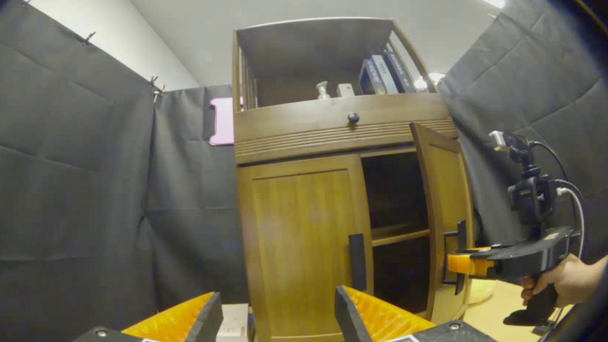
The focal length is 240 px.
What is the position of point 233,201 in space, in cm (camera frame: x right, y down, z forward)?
(-36.1, 17.8, 115.3)

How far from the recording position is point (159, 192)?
3.456 feet

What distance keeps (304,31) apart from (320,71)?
0.268 metres

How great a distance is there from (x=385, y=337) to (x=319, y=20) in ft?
3.260

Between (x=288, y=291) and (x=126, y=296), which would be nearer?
(x=288, y=291)

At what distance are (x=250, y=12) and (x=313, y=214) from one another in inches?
90.81

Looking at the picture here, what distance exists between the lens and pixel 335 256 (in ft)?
1.511

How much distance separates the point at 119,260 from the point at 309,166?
953 millimetres

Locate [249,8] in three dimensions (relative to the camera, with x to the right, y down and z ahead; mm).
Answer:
(-451, -1785, 1688)

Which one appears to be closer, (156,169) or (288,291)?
(288,291)

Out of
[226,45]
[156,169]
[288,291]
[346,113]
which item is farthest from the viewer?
[226,45]

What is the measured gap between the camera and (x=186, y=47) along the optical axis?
2109 mm

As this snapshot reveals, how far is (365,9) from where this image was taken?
5.447ft

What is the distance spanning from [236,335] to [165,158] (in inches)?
42.32

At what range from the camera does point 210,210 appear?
3.636 ft

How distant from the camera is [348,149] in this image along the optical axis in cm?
52.8

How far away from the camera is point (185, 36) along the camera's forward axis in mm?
1932

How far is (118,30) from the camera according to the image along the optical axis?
1.133m

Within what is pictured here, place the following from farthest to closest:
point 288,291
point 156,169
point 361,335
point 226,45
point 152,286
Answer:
point 226,45
point 156,169
point 152,286
point 288,291
point 361,335

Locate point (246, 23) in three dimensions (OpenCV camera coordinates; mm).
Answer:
(-519, -1709, 1883)

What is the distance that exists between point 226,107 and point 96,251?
1.171 meters

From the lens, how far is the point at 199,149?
1.219m
